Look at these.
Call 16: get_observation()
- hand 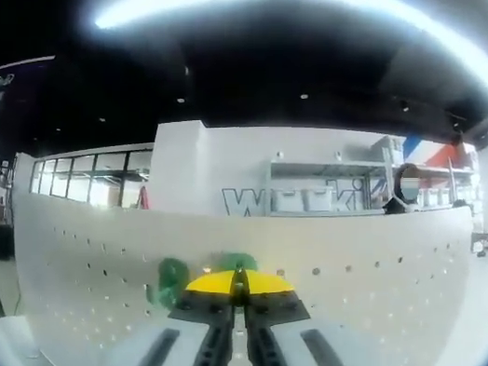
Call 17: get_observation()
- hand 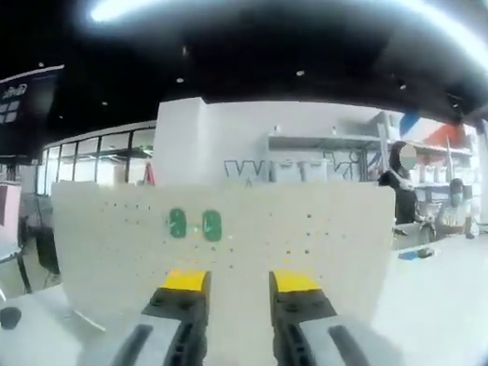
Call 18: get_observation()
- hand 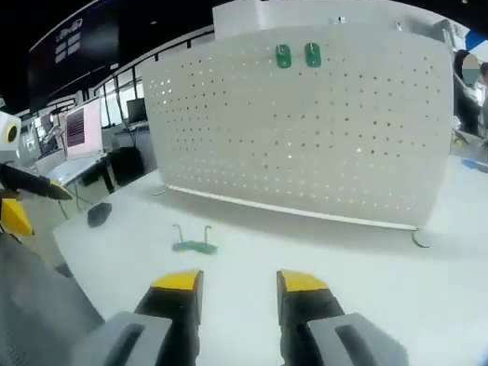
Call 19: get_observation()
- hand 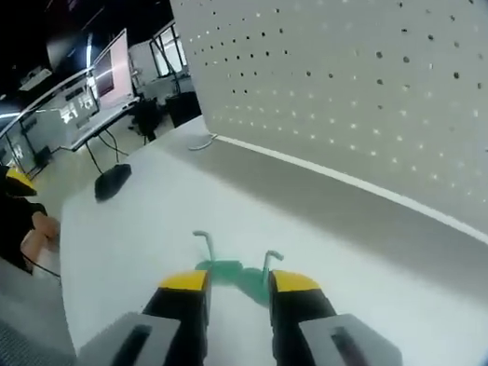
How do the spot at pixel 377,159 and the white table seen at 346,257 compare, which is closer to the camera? the white table seen at 346,257
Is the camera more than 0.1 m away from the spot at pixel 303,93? yes
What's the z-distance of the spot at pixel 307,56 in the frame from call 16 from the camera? 1.642 m
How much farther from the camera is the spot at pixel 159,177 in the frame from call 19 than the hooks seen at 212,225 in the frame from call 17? 0.060 m
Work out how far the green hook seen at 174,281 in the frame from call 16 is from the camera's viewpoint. 0.126 m
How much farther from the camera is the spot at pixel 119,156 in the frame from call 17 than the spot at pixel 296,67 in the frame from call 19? 3.493 m
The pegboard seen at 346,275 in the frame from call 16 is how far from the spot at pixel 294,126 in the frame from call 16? 2.965 m
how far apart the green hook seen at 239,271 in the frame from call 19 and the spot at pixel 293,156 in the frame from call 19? 0.172 m
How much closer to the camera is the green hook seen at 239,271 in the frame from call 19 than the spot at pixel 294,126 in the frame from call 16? 2.683 m
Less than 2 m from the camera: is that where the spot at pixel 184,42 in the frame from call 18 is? no
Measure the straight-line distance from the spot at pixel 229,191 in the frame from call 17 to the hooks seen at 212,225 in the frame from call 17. 0.052 m
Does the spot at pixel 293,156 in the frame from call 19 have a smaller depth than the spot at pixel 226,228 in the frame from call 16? no
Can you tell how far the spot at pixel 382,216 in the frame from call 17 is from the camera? 0.234 m
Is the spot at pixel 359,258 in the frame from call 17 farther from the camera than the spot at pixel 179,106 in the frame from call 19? no
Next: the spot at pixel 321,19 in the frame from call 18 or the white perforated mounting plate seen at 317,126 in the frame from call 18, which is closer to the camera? the white perforated mounting plate seen at 317,126 in the frame from call 18
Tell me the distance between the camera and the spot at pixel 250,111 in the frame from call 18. 0.358 m
